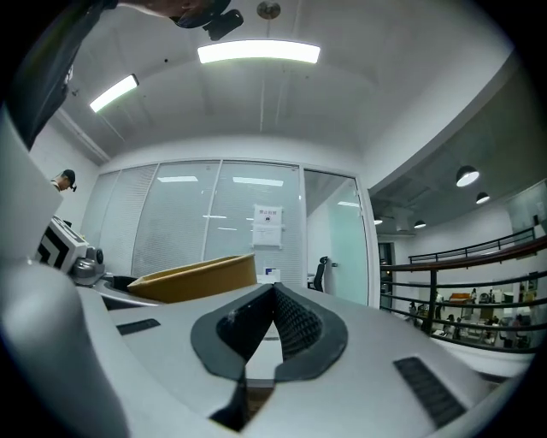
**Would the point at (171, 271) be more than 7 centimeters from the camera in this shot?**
yes

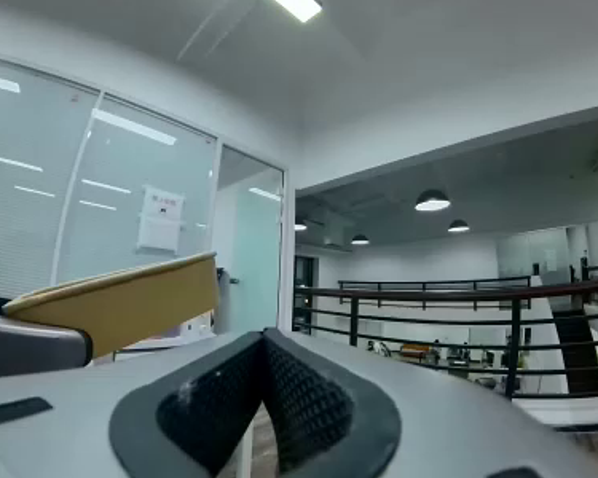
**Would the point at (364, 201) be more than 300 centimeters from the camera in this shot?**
yes

